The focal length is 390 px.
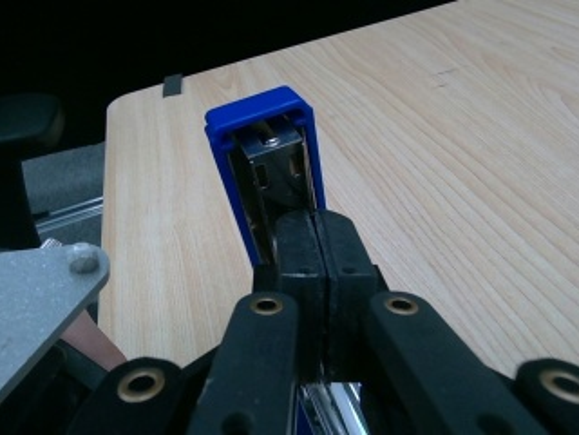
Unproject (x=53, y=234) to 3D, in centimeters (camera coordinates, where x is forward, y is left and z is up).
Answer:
(127.9, 78.6, -5.7)

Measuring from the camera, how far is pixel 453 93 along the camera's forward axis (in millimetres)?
335

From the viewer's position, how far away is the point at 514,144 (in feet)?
0.91

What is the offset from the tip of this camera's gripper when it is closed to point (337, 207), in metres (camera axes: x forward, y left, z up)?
(0.144, -0.025, 0.013)

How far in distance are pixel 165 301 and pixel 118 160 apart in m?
0.17

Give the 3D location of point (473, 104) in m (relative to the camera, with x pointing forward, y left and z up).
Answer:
(0.319, -0.147, 0.091)

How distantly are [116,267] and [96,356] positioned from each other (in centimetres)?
13.7

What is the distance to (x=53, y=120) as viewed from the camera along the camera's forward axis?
0.32 m

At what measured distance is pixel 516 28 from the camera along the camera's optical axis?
1.326 ft

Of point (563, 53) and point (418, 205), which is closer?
point (418, 205)

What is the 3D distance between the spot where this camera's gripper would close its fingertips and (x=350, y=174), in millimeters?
173

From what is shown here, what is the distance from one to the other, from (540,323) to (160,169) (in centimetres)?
27.2

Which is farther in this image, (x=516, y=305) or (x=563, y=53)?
(x=563, y=53)

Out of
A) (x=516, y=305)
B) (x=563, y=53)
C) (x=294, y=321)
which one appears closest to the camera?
(x=294, y=321)

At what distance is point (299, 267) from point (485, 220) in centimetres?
18.6

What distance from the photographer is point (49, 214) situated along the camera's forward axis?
1.35 meters

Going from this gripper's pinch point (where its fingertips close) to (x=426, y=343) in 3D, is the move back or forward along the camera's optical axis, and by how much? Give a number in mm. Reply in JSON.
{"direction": "back", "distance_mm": 52}

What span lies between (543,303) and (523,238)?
0.04 m

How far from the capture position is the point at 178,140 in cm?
34.3

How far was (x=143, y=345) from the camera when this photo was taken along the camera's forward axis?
0.667 ft

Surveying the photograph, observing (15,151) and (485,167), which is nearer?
(485,167)

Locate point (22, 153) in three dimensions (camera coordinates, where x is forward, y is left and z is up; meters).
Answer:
(0.313, 0.218, 0.053)

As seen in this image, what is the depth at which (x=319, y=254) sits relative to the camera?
0.288 ft

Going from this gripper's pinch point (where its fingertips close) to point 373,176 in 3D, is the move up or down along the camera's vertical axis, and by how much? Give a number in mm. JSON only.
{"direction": "up", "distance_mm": 35}

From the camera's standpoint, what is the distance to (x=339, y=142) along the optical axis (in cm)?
30.8

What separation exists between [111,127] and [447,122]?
30.6 cm

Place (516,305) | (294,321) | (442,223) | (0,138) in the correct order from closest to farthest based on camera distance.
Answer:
(294,321) < (516,305) < (442,223) < (0,138)
